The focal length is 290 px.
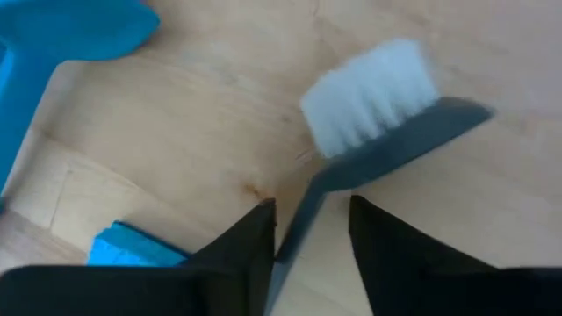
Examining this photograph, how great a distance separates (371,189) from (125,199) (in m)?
0.101

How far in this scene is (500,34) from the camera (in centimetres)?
8.4

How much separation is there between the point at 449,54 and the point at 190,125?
0.091m

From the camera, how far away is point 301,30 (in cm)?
9.2

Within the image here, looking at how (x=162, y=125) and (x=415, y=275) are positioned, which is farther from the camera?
(x=162, y=125)

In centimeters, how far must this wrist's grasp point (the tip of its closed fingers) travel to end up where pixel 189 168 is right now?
5.0

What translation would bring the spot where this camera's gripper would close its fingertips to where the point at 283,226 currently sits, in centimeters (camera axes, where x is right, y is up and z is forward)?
(-1.0, -0.7, 0.1)

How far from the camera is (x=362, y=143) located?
75 mm

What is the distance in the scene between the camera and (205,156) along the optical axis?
0.360ft

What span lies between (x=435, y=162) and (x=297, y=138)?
0.158ft

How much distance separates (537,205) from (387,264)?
0.206ft

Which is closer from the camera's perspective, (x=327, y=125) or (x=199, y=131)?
(x=327, y=125)

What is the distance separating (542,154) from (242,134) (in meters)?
0.099

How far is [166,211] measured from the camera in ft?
0.390

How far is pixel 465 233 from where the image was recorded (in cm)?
10.0

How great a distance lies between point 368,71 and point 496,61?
0.045m

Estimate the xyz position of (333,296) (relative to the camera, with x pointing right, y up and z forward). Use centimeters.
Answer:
(2.1, -5.6, 11.6)

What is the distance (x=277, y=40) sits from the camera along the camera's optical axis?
9.5 cm

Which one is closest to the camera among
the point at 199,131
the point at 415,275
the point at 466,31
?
the point at 415,275

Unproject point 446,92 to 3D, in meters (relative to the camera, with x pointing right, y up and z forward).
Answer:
(0.053, 0.021, 0.090)

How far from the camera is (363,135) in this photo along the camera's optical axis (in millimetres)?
74

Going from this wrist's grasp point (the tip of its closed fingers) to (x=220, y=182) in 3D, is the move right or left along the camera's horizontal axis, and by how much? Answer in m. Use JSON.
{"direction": "left", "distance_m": 0.034}

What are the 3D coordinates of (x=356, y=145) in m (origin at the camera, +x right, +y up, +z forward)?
(0.020, 0.004, 0.075)

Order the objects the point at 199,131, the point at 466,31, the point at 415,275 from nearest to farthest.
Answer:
the point at 415,275 < the point at 466,31 < the point at 199,131

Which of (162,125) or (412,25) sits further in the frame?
(162,125)

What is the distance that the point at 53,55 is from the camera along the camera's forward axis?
0.306 ft

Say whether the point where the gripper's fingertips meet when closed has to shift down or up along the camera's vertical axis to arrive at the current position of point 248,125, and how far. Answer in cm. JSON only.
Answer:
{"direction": "up", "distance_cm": 3.1}
